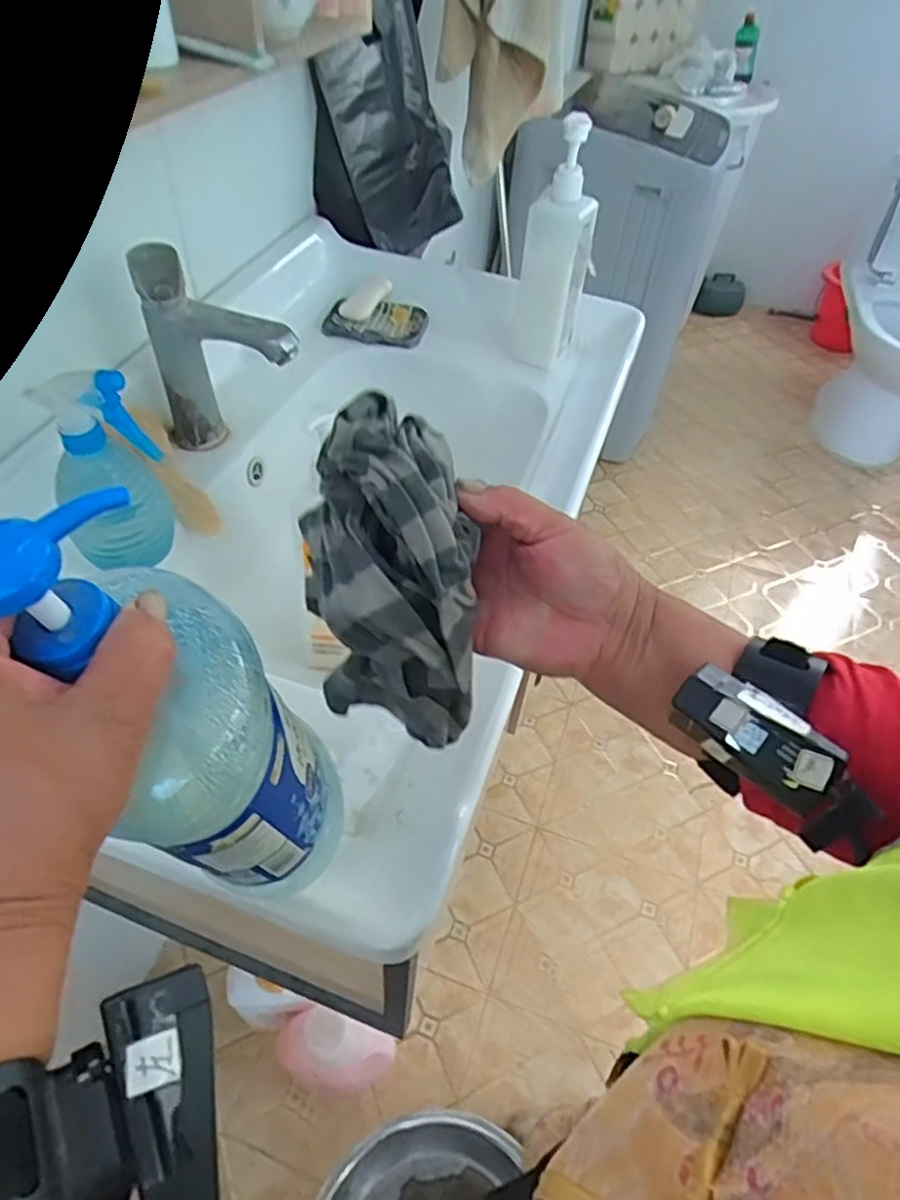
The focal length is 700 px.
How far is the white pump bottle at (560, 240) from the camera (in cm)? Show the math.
Edges: (576, 111), (543, 369)
Real size ≈ 27.0 cm
Size in pixels = sqrt((576 - 543)^2 + (369 - 111)^2) = 260 px
Depth = focal length * real size / size in pixels = 700 * 27.0 / 260 = 72.7 cm
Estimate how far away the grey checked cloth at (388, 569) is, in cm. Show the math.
Edges: (388, 396), (388, 713)
Real size ≈ 16.0 cm
Size in pixels = 713 - 396 = 317 px
Depth = focal length * real size / size in pixels = 700 * 16.0 / 317 = 35.3 cm
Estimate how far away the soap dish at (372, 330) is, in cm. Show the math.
Edges: (326, 315), (427, 327)
Real size ≈ 12.3 cm
Size in pixels = sqrt((427 - 326)^2 + (327 - 315)^2) = 102 px
Depth = focal length * real size / size in pixels = 700 * 12.3 / 102 = 84.4 cm
